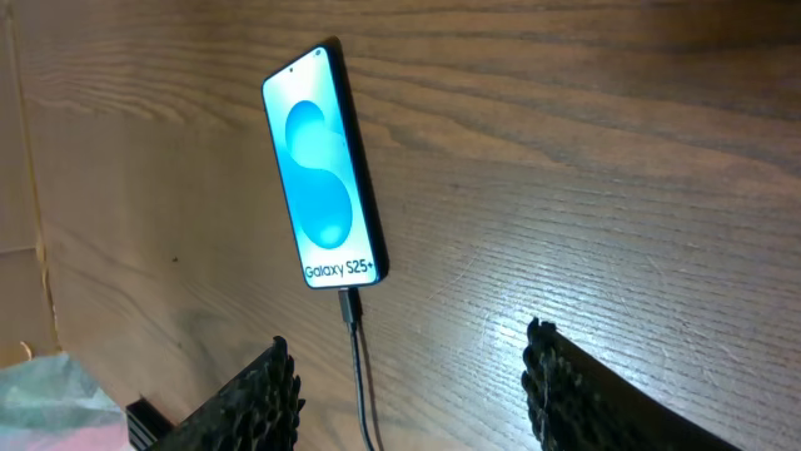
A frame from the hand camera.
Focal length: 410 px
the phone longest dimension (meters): 0.16
